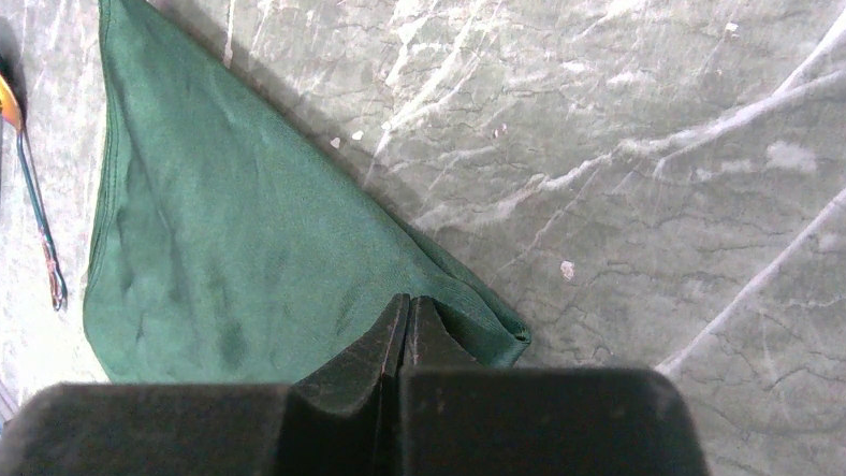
Question: Could you estimate how far the dark green soft cloth napkin at (253,260) is from the fingertips of the gripper? Tell me briefly.
Answer: Around 9.6cm, I'd say.

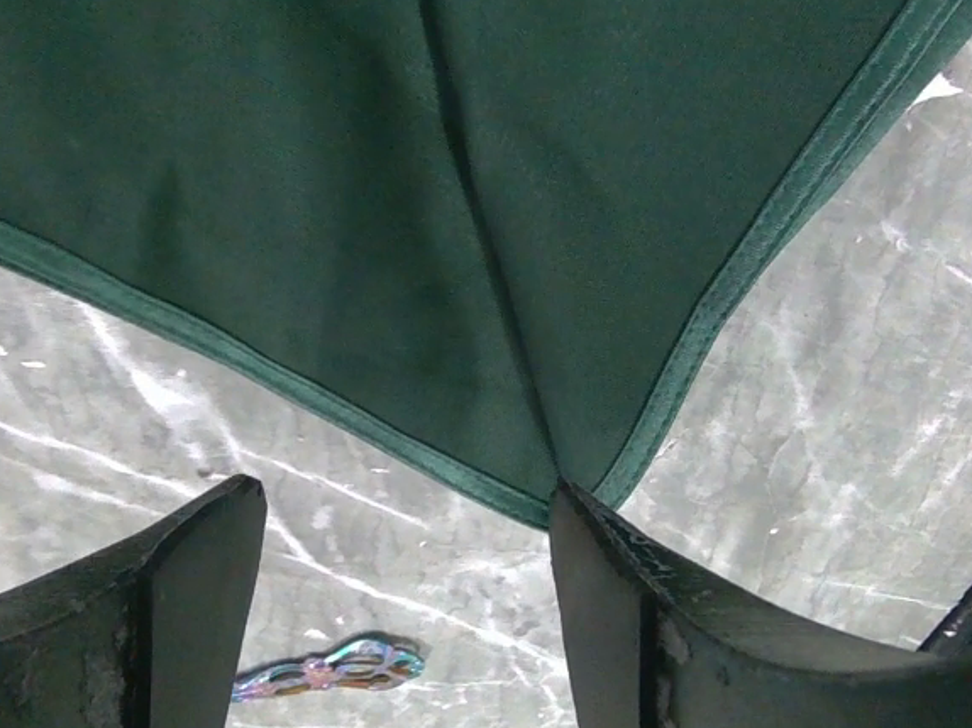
Question: Could you estimate how far the thin iridescent utensil handle at (373,662) is from the fingertips of the gripper? Tell me briefly.
Answer: Around 11.2cm, I'd say.

